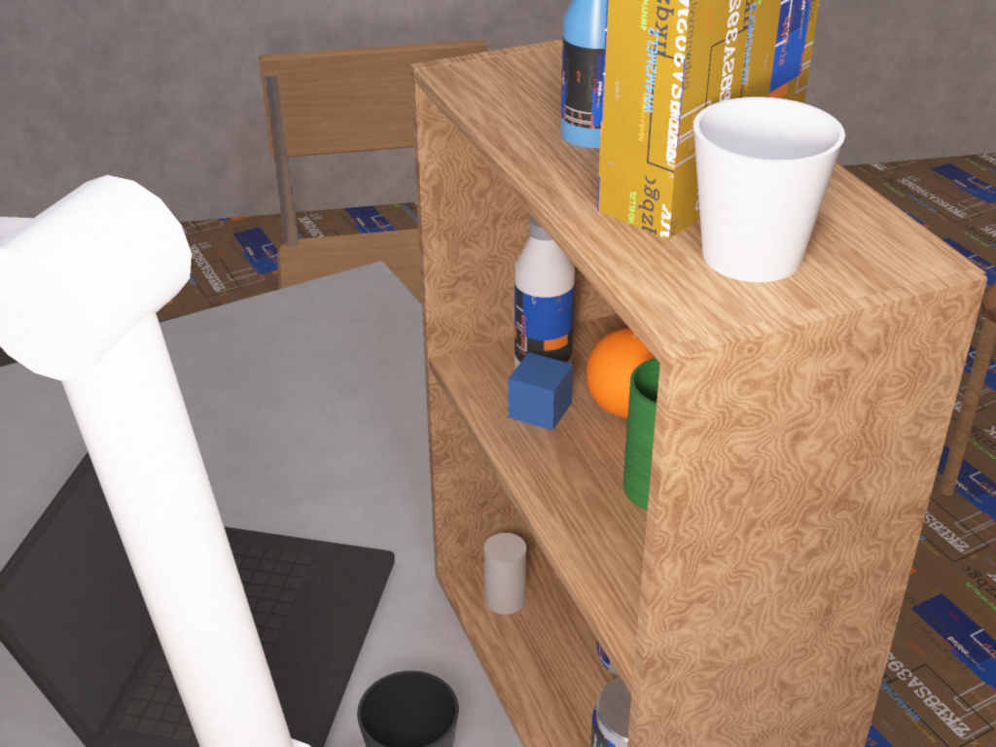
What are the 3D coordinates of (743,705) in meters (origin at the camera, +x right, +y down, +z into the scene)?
(0.182, 0.246, 0.943)

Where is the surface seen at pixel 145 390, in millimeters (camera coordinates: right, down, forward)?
(-193, 9, 697)

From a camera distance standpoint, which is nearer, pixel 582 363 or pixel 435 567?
pixel 582 363

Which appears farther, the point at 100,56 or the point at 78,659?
the point at 100,56

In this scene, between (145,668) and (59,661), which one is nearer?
(59,661)

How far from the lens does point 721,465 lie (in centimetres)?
78.1

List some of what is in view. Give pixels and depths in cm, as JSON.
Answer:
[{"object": "block", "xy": [540, 391], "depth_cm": 110.4}, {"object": "cylinder", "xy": [505, 573], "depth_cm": 130.3}]

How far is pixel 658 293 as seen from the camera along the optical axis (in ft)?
2.517

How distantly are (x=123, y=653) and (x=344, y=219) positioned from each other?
7.867 feet

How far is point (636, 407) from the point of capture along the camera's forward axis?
0.993 meters

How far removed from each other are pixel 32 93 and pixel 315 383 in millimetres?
1985

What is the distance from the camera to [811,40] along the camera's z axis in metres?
0.860

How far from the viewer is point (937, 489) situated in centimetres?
263.1

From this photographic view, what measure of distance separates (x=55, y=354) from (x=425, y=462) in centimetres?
91.2

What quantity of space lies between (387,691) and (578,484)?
0.895 ft

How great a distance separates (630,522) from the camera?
102.8 centimetres

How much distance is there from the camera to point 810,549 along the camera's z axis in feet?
2.838

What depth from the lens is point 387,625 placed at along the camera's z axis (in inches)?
52.81
